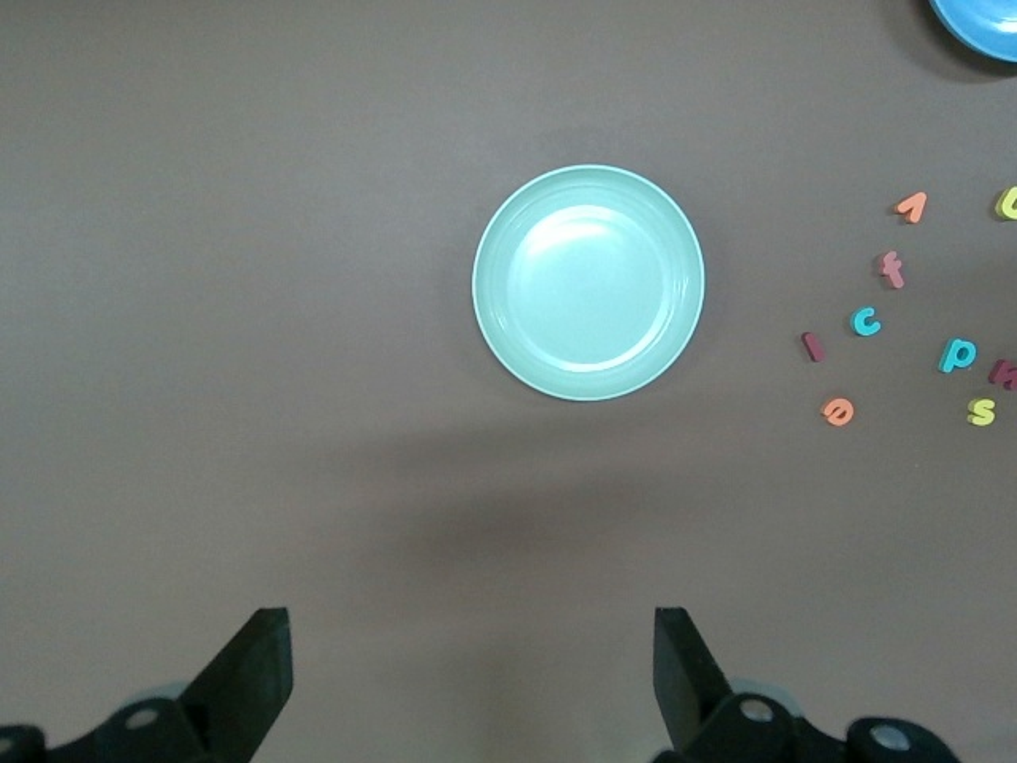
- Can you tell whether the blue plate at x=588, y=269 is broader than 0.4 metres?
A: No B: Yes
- A: No
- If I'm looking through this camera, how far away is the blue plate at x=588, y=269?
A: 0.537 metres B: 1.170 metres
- A: 0.537 metres
